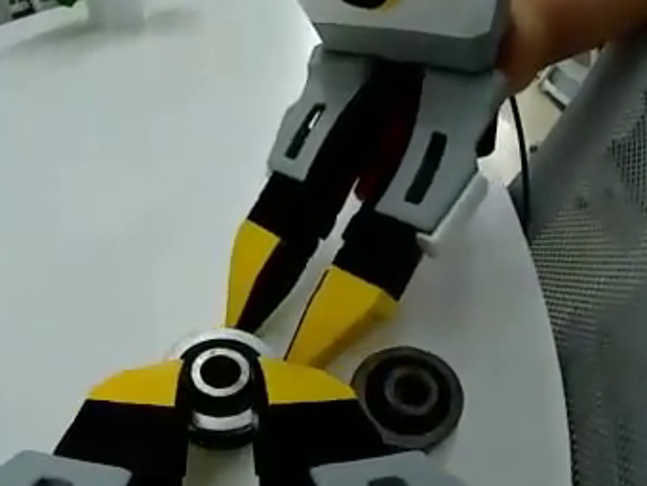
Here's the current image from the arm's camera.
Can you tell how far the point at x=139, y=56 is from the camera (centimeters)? approx. 45.8 centimeters
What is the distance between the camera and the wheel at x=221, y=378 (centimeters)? approx. 12.9 centimeters
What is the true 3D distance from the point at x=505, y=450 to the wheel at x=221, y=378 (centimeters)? approx. 11.3 centimeters
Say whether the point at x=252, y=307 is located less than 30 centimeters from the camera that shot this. yes
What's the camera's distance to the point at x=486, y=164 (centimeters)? approx. 30.6 centimeters
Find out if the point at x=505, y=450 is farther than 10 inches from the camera no
